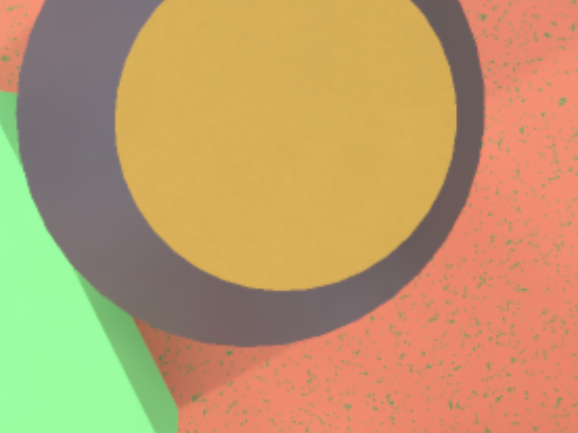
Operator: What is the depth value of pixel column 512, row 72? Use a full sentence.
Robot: Looking through the camera, pixel column 512, row 72 is about 22.0 centimeters away.
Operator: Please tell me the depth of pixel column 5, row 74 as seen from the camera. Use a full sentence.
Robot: The distance between the lens and pixel column 5, row 74 is 20.5 centimeters.
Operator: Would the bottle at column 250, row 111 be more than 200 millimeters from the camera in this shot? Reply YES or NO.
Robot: NO
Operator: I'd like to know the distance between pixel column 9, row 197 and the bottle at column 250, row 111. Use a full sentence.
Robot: From pixel column 9, row 197 to the bottle at column 250, row 111 it is 10.9 centimeters.
